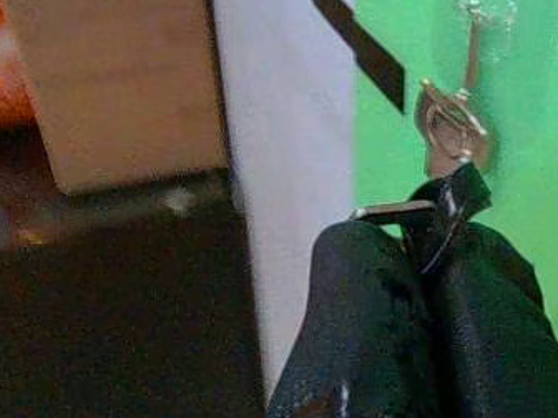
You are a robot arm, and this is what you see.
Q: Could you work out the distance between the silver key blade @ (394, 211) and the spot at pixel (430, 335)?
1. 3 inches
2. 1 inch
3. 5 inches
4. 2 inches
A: 2
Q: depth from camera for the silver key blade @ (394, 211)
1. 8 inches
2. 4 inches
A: 2
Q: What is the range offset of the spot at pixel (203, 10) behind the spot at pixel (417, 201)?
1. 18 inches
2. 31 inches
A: 1
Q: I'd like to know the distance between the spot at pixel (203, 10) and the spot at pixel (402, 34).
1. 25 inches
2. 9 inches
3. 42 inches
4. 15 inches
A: 4
